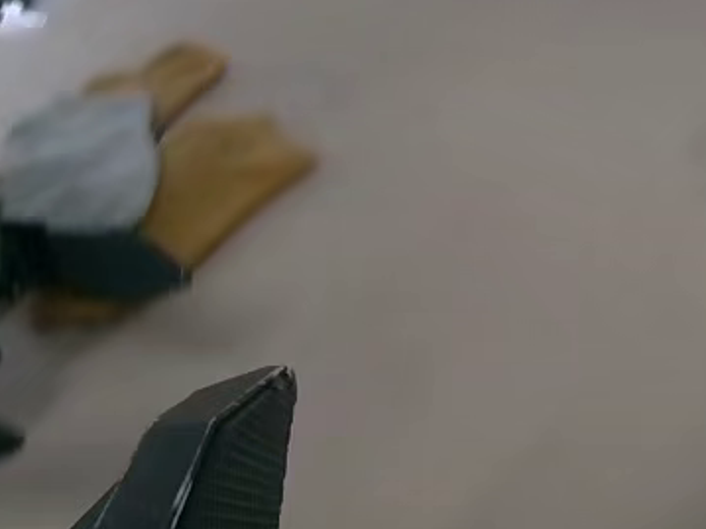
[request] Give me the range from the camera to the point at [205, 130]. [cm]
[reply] Looks like 40.7 centimeters.
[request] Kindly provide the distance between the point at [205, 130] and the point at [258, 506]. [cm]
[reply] Best guess: 34.3 centimeters.
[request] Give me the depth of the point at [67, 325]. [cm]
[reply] Maybe 32.5 centimeters.
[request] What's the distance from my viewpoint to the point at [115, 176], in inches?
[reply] It's about 15.1 inches away.
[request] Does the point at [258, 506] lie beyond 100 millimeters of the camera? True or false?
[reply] false
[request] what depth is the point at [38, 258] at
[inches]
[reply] Looks like 12.1 inches.
